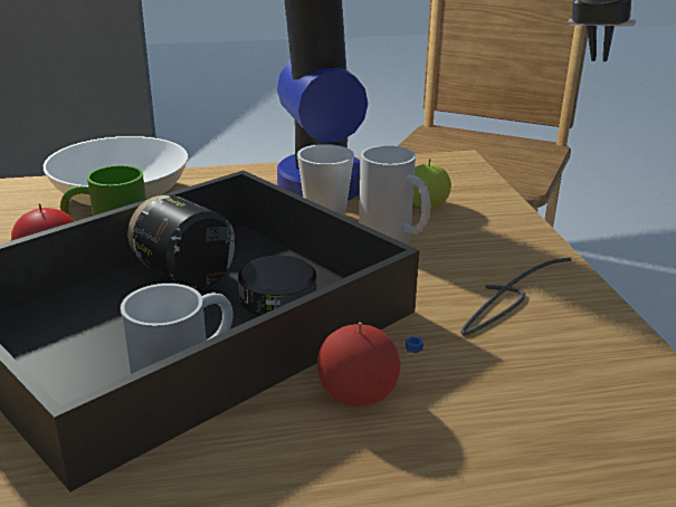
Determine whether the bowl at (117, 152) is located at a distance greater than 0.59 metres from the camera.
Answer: yep
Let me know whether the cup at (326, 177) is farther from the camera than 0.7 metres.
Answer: yep
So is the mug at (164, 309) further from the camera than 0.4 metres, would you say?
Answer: yep
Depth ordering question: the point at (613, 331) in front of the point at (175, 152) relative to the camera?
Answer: yep
